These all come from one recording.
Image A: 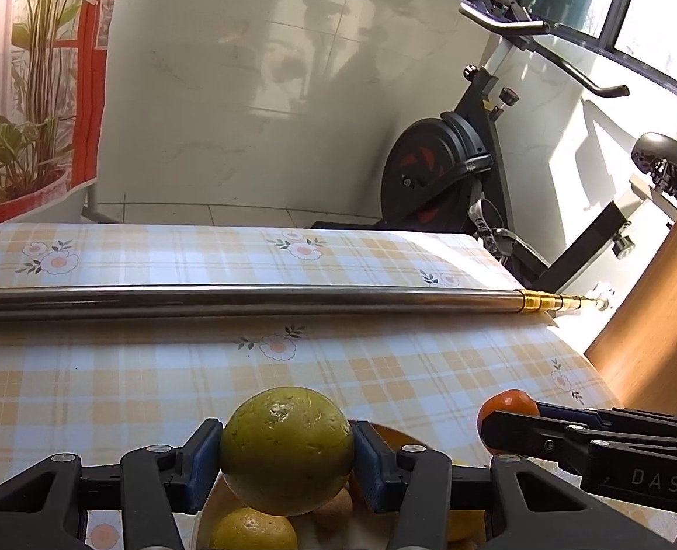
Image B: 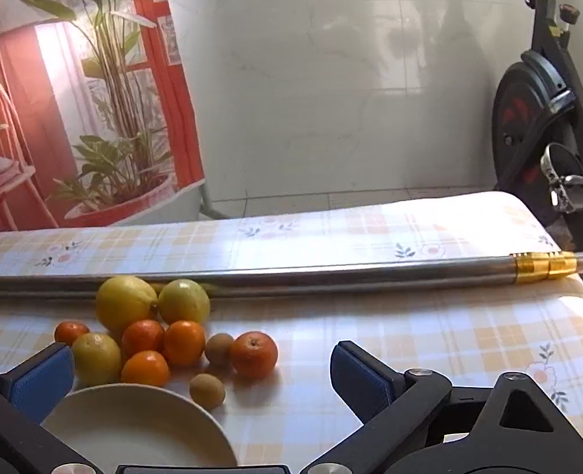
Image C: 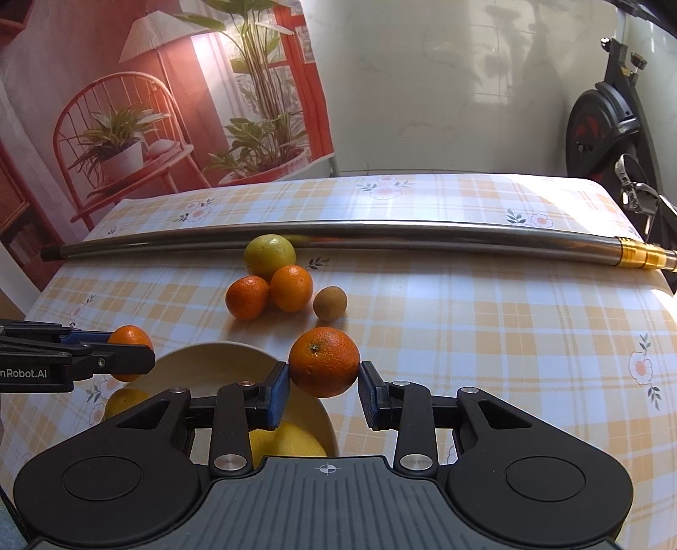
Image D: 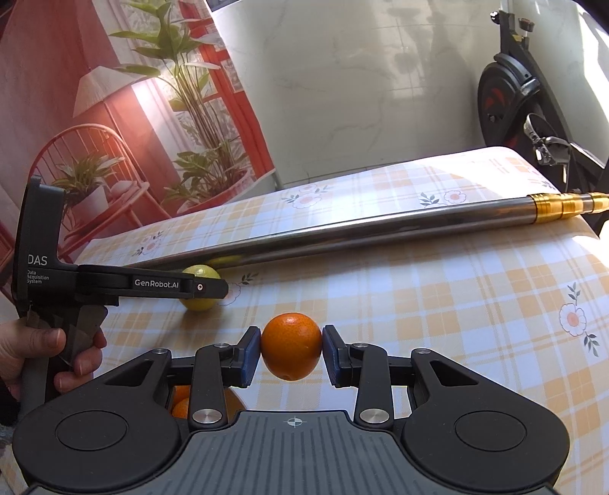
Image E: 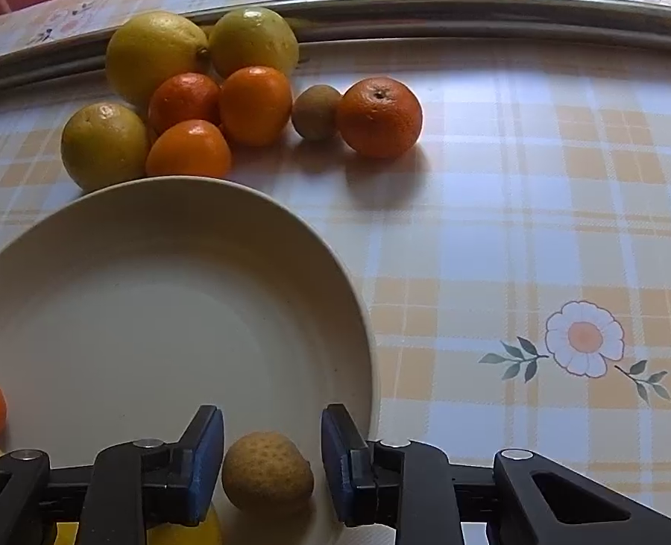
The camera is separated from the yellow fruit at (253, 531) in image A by 18.2 centimeters.
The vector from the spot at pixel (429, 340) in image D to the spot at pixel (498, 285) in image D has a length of 7.8 centimeters.
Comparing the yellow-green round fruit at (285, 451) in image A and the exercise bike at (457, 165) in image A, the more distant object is the exercise bike.
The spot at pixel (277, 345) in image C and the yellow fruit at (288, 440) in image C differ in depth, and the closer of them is the yellow fruit at (288, 440) in image C.
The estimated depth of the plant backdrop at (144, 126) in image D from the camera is 78.2 centimeters.
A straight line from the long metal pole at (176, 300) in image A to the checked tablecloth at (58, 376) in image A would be 11.1 centimeters long.
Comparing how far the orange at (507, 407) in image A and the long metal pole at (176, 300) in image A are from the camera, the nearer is the orange.
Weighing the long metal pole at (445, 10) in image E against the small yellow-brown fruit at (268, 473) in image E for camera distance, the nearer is the small yellow-brown fruit.
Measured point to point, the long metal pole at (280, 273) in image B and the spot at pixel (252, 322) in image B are 5.2 centimeters apart.
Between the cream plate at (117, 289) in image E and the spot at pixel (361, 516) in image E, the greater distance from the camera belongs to the cream plate at (117, 289) in image E.
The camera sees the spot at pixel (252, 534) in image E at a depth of 14.2 centimeters.
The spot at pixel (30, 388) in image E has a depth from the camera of 20.4 centimeters.
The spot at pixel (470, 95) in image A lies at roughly 116.5 centimeters from the camera.
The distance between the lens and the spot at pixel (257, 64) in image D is 99.1 centimeters.
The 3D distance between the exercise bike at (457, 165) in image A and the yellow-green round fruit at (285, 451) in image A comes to 116.7 centimeters.
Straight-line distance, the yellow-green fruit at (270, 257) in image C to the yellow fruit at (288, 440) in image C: 16.5 centimeters.
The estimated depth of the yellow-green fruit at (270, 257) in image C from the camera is 26.7 centimeters.
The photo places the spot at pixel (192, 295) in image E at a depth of 21.8 centimeters.
